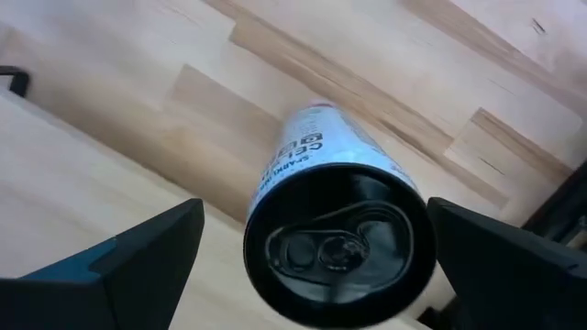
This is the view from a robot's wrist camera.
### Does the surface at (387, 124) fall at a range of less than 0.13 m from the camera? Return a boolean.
false

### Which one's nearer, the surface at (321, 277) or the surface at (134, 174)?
the surface at (321, 277)

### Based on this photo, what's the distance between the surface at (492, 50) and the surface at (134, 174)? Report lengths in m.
approx. 0.267 m

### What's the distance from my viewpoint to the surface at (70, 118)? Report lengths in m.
approx. 0.237 m

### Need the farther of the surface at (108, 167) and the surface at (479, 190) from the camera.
the surface at (479, 190)

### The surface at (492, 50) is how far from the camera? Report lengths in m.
approx. 0.214 m

